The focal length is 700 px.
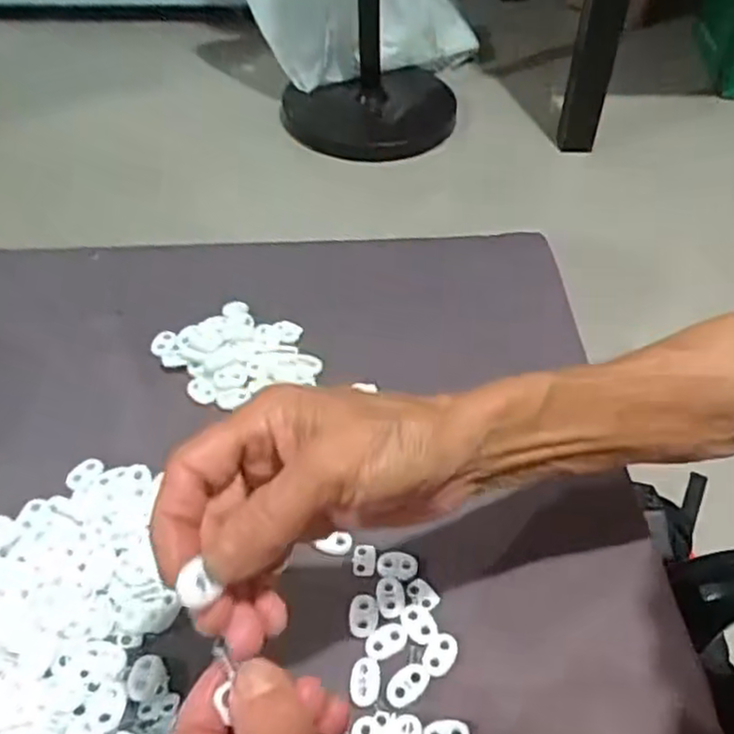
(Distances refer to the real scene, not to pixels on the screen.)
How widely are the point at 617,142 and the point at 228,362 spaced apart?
60.77 inches

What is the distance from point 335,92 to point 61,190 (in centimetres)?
63.0

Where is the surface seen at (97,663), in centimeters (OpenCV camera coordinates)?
(-13.0, 14.6, 36.2)

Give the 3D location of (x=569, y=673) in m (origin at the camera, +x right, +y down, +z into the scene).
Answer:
(0.106, 0.159, 0.354)

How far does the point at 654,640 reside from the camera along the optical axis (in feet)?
1.184

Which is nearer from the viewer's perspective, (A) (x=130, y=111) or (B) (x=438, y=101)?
(A) (x=130, y=111)

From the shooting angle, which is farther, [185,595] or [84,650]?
[84,650]

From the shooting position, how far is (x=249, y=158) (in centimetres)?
145.2

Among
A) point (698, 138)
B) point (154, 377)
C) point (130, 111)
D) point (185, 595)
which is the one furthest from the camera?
point (698, 138)

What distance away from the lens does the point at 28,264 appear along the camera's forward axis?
0.564 meters

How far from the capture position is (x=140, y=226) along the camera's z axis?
4.681ft

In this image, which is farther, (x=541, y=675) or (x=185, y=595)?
(x=541, y=675)

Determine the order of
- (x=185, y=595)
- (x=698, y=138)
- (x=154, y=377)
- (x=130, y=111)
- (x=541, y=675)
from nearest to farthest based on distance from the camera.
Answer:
(x=185, y=595) < (x=541, y=675) < (x=154, y=377) < (x=130, y=111) < (x=698, y=138)

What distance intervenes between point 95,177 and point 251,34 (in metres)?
0.687

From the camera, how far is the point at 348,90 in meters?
1.621

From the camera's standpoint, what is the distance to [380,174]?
152.4cm

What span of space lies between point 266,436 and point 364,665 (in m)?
0.164

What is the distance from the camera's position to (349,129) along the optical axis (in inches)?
64.11

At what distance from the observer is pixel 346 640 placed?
372mm

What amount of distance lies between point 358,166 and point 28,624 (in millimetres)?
1283

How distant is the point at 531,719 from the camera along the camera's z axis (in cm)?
34.2

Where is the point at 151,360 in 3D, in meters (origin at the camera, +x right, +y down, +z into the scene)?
(-0.147, -0.005, 0.503)

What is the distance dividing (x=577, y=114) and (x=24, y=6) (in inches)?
53.63
